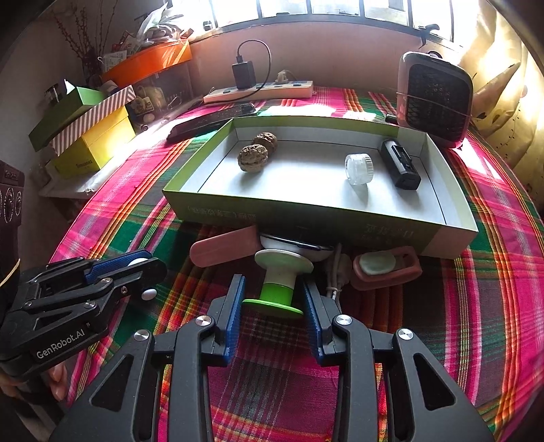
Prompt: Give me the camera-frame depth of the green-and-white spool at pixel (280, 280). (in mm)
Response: The green-and-white spool at pixel (280, 280) has a depth from the camera of 108 mm.

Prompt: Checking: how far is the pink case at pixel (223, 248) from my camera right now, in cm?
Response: From the viewpoint of this photo, the pink case at pixel (223, 248) is 13.2 cm away.

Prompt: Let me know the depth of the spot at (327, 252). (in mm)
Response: Relative to the camera, the spot at (327, 252) sits at a depth of 116 mm.

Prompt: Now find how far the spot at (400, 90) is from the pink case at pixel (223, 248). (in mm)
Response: The distance from the pink case at pixel (223, 248) to the spot at (400, 90) is 305 mm.

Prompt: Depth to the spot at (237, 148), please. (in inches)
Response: Relative to the camera, the spot at (237, 148) sits at a depth of 9.8 in.

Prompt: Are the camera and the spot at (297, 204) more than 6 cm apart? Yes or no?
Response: yes

